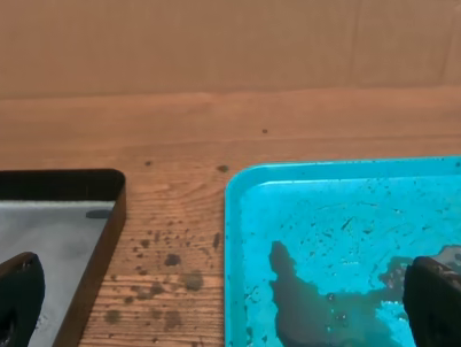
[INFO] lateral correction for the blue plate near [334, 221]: right
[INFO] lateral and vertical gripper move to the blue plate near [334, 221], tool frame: right: 0.099 meters, down: 0.139 meters
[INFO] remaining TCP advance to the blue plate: 0.198 meters
